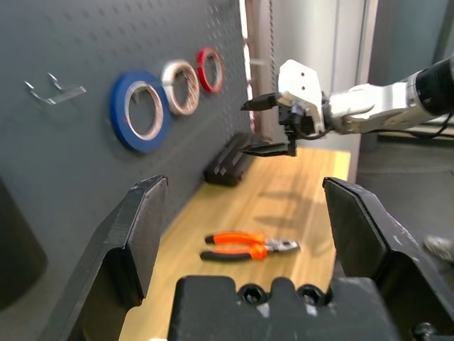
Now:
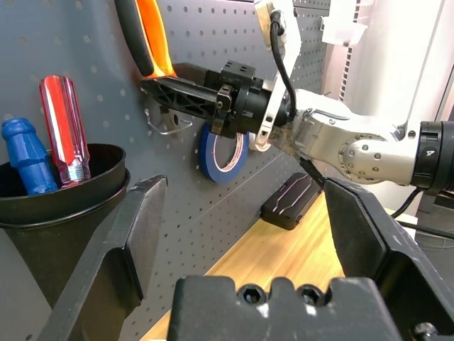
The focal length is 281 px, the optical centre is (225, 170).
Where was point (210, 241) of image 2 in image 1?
hidden
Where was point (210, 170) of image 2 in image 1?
[129, 140]
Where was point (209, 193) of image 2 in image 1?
[137, 164]
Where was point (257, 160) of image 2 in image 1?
[185, 123]
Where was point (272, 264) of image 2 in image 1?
[219, 222]
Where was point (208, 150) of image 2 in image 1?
[120, 118]
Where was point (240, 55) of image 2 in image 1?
[137, 13]
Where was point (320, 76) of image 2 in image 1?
[241, 32]
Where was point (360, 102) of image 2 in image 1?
[288, 55]
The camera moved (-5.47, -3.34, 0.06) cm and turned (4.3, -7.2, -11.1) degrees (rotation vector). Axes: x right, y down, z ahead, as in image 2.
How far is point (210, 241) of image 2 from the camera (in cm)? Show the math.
Same point in image 1: hidden, so can't triangulate
Estimated depth ~ 47.9 cm
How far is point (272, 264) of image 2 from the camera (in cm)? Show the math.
Same point in image 1: (219, 222)
Lens distortion: small
Corrected for the turn = (219, 222) rotated by (-4.3, 7.2, 11.1) degrees = (242, 246)
Shift in x = 242 - 272 = -30 px
Pixels from centre = 242 - 225 = 17 px
Depth = (focal length * move right - pixels from centre * move ahead) / shift = (281 * (-5.47) - 17 * 0.06) / (-30) = (-1537.07 - 1.02) / (-30) = -1538.09 / (-30) = 51.3 cm
